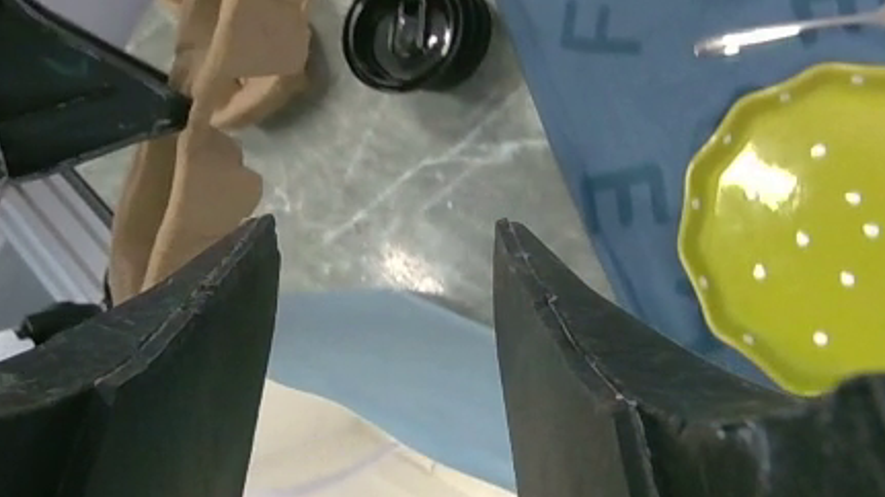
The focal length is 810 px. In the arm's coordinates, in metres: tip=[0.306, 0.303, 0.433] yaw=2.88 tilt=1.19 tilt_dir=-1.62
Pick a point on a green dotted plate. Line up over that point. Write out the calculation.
Green dotted plate: pixel (867, 235)
Going straight down, the gripper lands at: (703, 321)
Error right in the image: about 0.093 m
Error up in the image: about 0.048 m
Image right, in the arm's axes = (cos(yaw), sin(yaw)) = (cos(2.88), sin(2.88)) = (-0.966, 0.259)
Image up, in the arm's axes = (-sin(yaw), cos(yaw)) = (-0.259, -0.966)
Move = error right * image right + error up * image up = 0.093 * (-0.966, 0.259) + 0.048 * (-0.259, -0.966) = (-0.102, -0.022) m
Goal = tip + move = (0.306, 0.303) + (-0.102, -0.022) = (0.204, 0.281) m
Length of the move = sqrt((-0.102)^2 + (-0.022)^2) = 0.104 m
Lined up before moving (within 0.02 m)? 0.104 >= 0.02, so no
